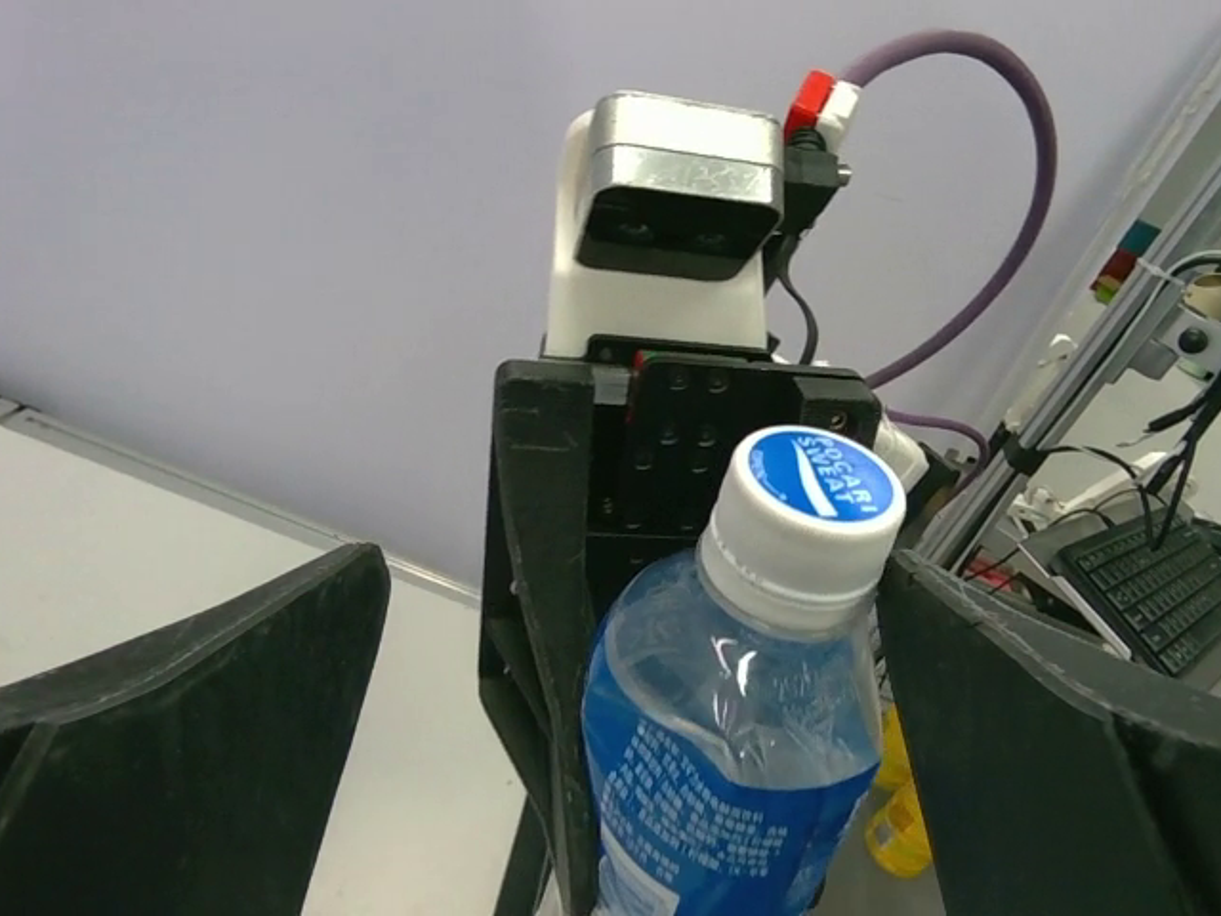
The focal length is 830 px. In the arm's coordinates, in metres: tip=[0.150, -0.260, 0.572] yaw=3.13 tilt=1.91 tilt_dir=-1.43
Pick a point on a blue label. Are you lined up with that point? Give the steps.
Blue label: at (815, 472)
Where the gripper would land if lowered straight down: (601, 617)
Gap right in the picture ≈ 0.020 m
Gap up in the picture ≈ -0.004 m
Picture right, in the arm's axes = (cos(yaw), sin(yaw)) = (cos(3.13), sin(3.13)) = (-1.000, 0.012)
Picture up, in the arm's axes = (-sin(yaw), cos(yaw)) = (-0.012, -1.000)
Move = gap right · picture right + gap up · picture up = 0.020 · (-1.000, 0.012) + (-0.004) · (-0.012, -1.000) = (-0.020, 0.004) m
Target = tip + move = (0.150, -0.260) + (-0.020, 0.004) = (0.130, -0.256) m
Length of the move = √((-0.020)² + 0.004²) = 0.02040 m
Lined up (within 0.02 m)? 0.02040 ≥ 0.02, so no
